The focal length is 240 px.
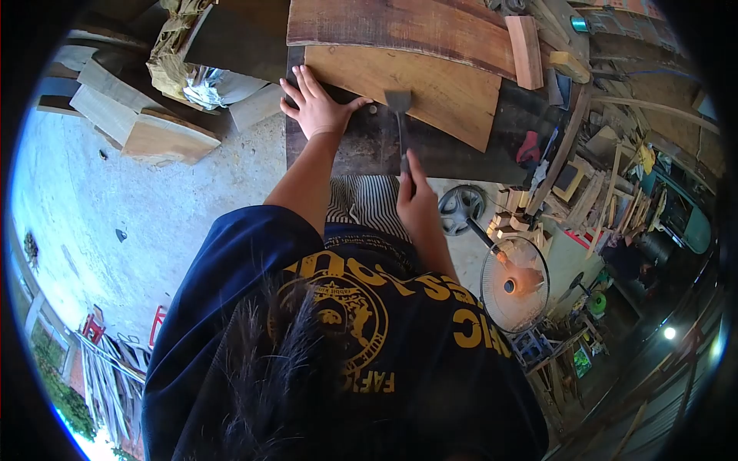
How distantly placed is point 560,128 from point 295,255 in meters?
0.783

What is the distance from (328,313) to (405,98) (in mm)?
397

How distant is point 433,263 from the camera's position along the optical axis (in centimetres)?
35.9

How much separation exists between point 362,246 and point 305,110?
25.9 cm

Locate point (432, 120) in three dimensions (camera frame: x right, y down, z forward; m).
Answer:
(0.124, -0.226, 0.434)

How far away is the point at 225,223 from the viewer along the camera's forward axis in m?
0.222

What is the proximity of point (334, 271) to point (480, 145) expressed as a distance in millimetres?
472

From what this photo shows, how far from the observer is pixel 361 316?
0.154 m

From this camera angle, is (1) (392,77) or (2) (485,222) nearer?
(1) (392,77)

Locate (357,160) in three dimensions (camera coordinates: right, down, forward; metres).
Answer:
(-0.028, -0.145, 0.473)

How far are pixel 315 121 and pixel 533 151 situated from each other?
0.541 m

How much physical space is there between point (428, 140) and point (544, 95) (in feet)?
1.294

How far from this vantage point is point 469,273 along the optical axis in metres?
2.020

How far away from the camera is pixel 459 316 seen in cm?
20.6

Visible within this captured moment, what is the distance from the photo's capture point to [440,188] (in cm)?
143.3

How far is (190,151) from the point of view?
2.898 ft

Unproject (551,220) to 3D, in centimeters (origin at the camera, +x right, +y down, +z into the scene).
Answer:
(183.5, -11.1, 188.9)

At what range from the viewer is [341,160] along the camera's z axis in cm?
46.6

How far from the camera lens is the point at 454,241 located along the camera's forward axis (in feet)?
5.732
